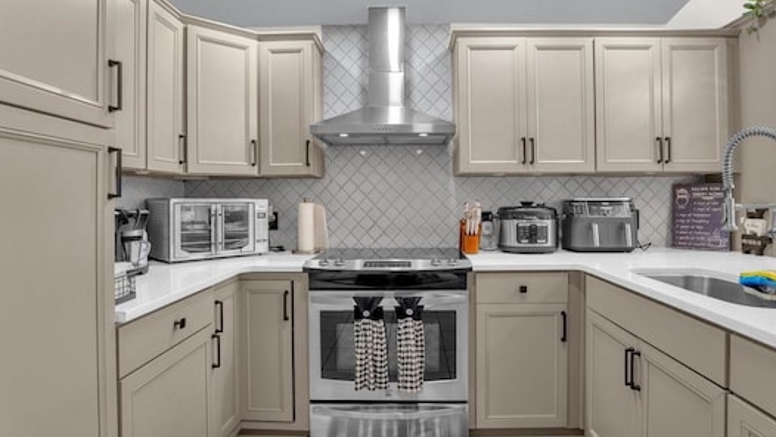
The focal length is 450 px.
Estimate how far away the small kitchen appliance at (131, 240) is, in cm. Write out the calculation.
Endpoints: (135, 208), (136, 273)
True size ≈ 28.8 cm
Size in the image = √((136 - 135)² + (273 - 208)²) = 65 px
Depth = focal length · true size / size in the image = 450 · 28.8 / 65 = 199.4 cm
